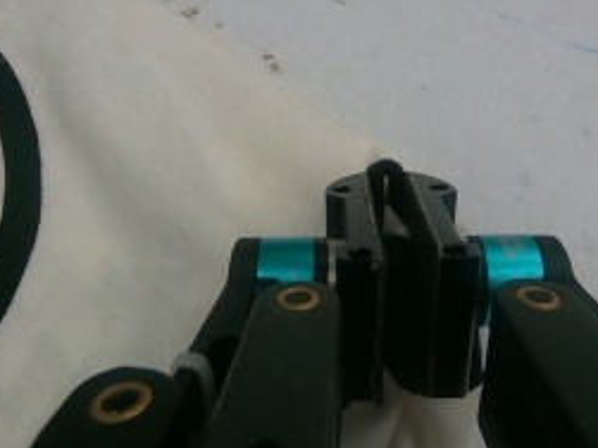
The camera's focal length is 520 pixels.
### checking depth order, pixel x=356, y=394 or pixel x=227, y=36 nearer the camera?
Pixel x=356, y=394

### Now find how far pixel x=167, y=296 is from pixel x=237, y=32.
8.1 cm

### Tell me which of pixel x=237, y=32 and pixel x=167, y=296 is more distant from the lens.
Pixel x=237, y=32

